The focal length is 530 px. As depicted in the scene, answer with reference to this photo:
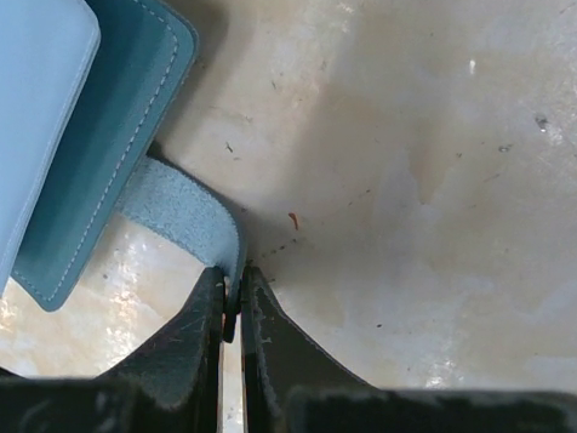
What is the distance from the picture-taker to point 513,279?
5.12 inches

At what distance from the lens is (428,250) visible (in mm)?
132

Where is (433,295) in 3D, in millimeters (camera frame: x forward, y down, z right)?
(138, 20, 37)

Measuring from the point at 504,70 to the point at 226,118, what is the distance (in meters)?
0.064

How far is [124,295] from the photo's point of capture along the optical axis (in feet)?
0.557

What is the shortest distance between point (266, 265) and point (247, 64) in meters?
0.055

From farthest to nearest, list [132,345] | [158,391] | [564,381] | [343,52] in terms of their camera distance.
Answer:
[132,345] → [564,381] → [343,52] → [158,391]

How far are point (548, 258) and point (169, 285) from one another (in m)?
0.105

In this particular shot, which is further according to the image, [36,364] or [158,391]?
[36,364]

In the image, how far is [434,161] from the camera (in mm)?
122

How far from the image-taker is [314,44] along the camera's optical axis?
0.383 feet

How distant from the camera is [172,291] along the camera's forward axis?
16.3cm

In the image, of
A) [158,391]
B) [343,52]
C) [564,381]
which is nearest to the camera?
[158,391]

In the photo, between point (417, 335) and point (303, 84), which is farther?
point (417, 335)

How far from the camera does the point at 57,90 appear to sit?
0.112 meters

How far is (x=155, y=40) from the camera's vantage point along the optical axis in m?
0.117

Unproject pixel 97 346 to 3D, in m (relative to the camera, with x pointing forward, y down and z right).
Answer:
(0.185, 0.047, -0.069)

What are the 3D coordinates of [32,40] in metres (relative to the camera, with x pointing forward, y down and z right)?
(0.112, -0.040, -0.058)

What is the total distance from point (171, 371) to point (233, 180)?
7.0 centimetres

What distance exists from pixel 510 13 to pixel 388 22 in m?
0.023

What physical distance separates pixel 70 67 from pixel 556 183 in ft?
0.354

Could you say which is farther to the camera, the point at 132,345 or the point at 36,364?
the point at 36,364

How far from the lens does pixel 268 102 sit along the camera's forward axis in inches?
4.96
